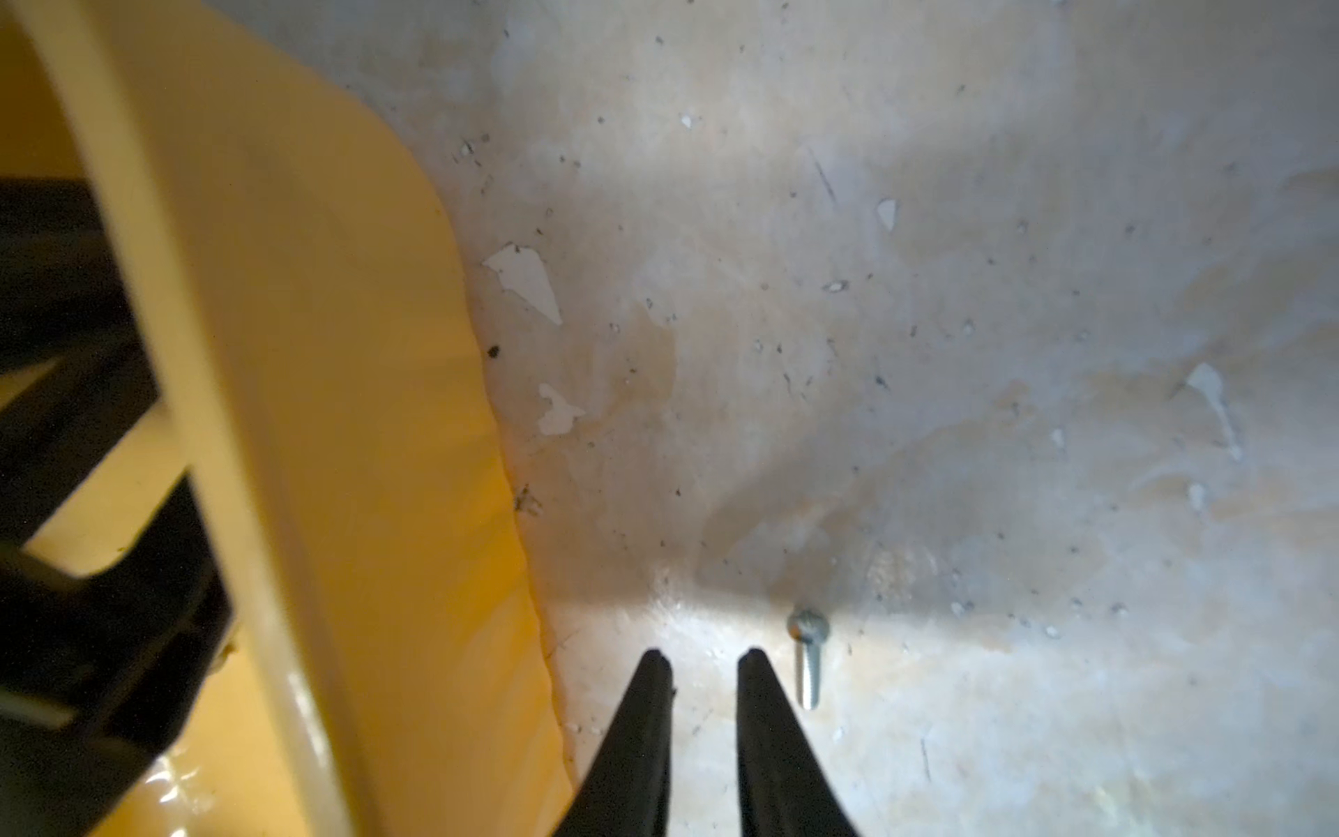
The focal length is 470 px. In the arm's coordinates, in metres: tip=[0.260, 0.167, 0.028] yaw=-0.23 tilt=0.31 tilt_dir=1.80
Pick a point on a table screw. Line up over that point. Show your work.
Table screw: pixel (807, 660)
Going straight down, the gripper lands at: (691, 616)
Gap right in the picture ≈ 0.028 m
Gap up in the picture ≈ -0.009 m
Picture right, in the arm's axes = (cos(yaw), sin(yaw)) = (cos(-0.23), sin(-0.23)) = (0.974, -0.228)
Picture up, in the arm's axes = (-sin(yaw), cos(yaw)) = (0.228, 0.974)
Move = gap right * picture right + gap up * picture up = 0.028 * (0.974, -0.228) + (-0.009) * (0.228, 0.974) = (0.025, -0.015) m
Target = tip + move = (0.260, 0.167) + (0.025, -0.015) = (0.285, 0.152) m
Length of the move = sqrt(0.025^2 + (-0.015)^2) = 0.029 m
Lined up to begin with (within 0.02 m)? 0.029 >= 0.02, so no
